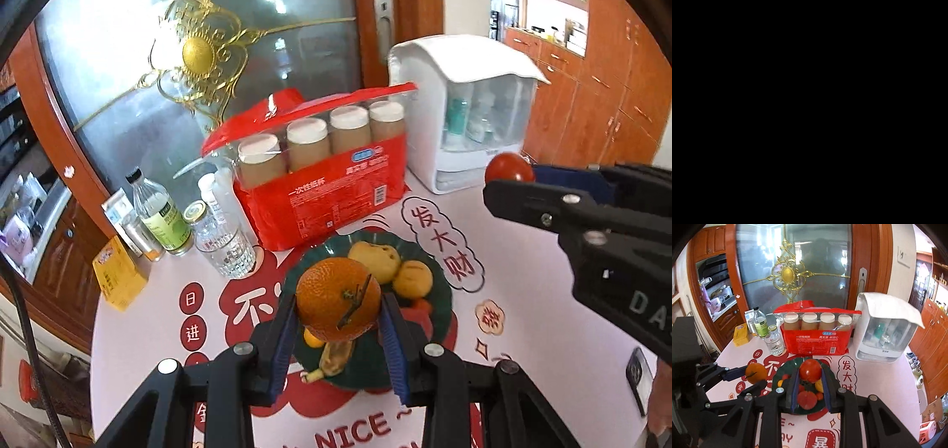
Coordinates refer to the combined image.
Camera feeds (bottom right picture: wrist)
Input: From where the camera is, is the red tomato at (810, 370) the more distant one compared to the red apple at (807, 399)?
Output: no
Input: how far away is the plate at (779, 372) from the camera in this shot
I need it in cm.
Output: 40.2 centimetres
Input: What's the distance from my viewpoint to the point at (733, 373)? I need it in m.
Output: 0.133 metres
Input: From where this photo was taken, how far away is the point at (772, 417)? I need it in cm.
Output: 5.1 centimetres
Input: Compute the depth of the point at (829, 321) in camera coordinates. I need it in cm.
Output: 36.5 centimetres
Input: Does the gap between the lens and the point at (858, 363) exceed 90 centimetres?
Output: no
